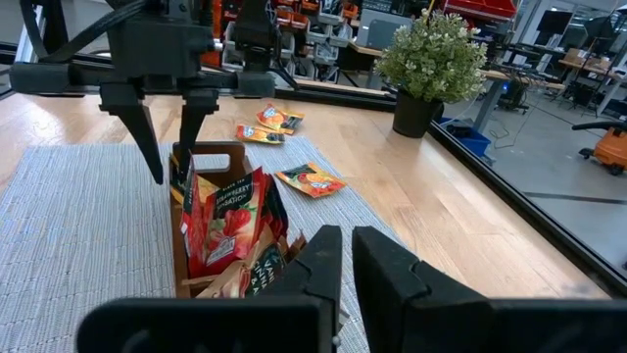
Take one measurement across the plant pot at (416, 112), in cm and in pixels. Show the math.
True span ≈ 7.7 cm
Edge pixels: (410, 136), (421, 98)
Span in pixels = √((421 − 410)² + (136 − 98)²) = 40 px
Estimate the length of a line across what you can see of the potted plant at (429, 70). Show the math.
True span ≈ 15.7 cm
Edge pixels: (399, 29), (453, 102)
Span in pixels = √((453 − 399)² + (102 − 29)²) = 91 px
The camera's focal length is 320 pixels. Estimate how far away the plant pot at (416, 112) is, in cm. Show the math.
Distance = focal length × true span ÷ span in pixels = 320 × 7.7 ÷ 40 = 61.6 cm
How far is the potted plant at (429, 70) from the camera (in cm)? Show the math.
Distance = focal length × true span ÷ span in pixels = 320 × 15.7 ÷ 91 = 55.2 cm
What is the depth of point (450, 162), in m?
0.557
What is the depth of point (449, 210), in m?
0.420
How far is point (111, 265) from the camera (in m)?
0.252
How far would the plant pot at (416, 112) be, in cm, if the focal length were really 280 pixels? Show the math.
Distance = focal length × true span ÷ span in pixels = 280 × 7.7 ÷ 40 = 53.9 cm
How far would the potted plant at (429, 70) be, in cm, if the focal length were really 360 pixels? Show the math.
Distance = focal length × true span ÷ span in pixels = 360 × 15.7 ÷ 91 = 62.1 cm
